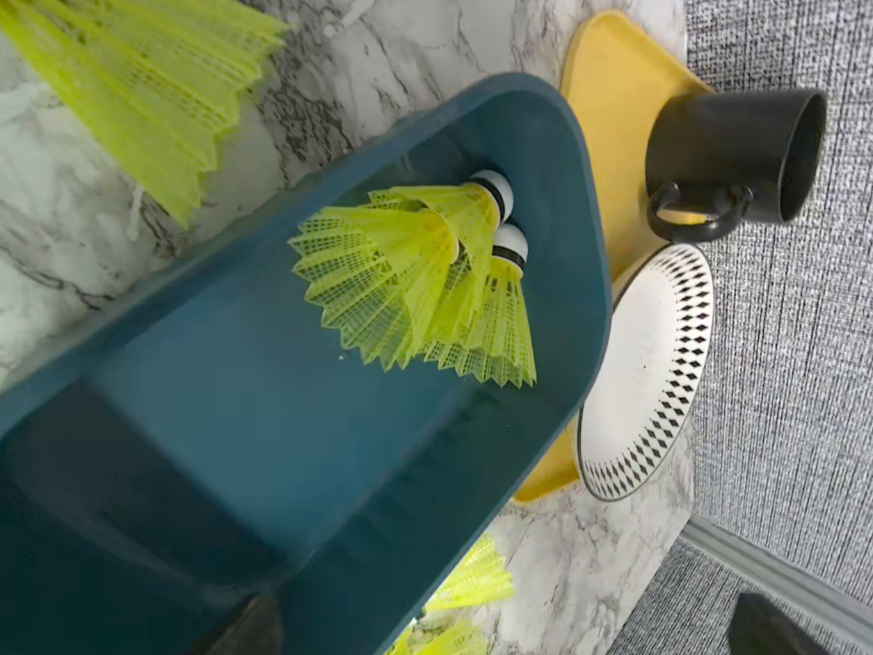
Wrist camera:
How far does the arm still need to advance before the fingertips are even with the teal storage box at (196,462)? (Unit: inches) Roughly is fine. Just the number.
3
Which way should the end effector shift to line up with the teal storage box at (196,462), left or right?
left
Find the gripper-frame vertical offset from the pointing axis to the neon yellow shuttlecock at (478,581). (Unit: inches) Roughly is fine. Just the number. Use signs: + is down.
6
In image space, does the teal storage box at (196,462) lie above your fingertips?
yes
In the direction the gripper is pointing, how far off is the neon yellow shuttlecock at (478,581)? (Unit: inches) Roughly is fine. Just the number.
5
